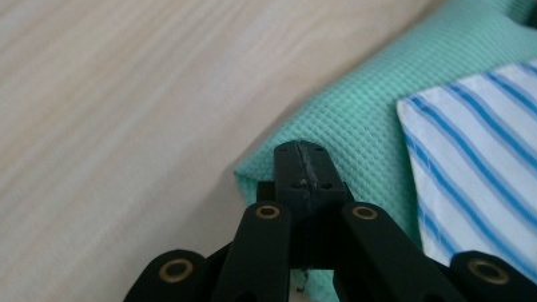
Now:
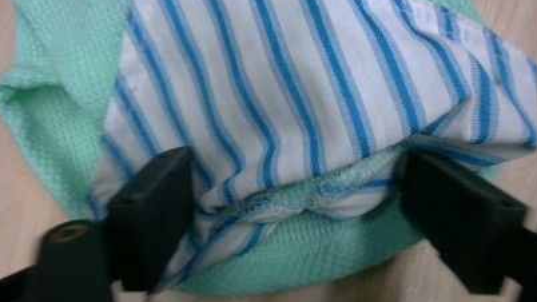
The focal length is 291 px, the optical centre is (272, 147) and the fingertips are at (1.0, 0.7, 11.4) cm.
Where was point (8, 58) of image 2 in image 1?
[227, 96]
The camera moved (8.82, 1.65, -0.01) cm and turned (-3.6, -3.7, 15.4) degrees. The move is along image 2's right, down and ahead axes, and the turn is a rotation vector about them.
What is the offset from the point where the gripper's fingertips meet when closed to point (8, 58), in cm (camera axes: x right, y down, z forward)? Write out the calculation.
Same point in image 1: (227, 96)
Lens distortion: small
With the camera's turn undone = (227, 96) rotated by (3.6, 3.7, -15.4) degrees = (231, 89)
Parallax in x = 231 − 8 = 223 px
Pixels from centre = 231 − 272 = -41 px
Depth = (focal length × move right − pixels from centre × move ahead) ÷ parallax = (291 × 8.82 − (-41) × (-0.01)) ÷ 223 = (2566.62 − 0.41) ÷ 223 = 2566.21 ÷ 223 = 11.5 cm
Right of the camera = (x − centre x) × depth ÷ focal length = (8 − 272) × 11.5 ÷ 291 = -10.4 cm
Down from the camera = (y − centre y) × depth ÷ focal length = (58 − 147) × 11.5 ÷ 291 = -3.5 cm
Offset = (right, down, depth) − fingertips = (-10.4, -3.5, 11.5) − (1.0, 0.7, 11.4) = (-11.4, -4.2, 0.1) cm
If I closed now, would that point be between the fingertips? no
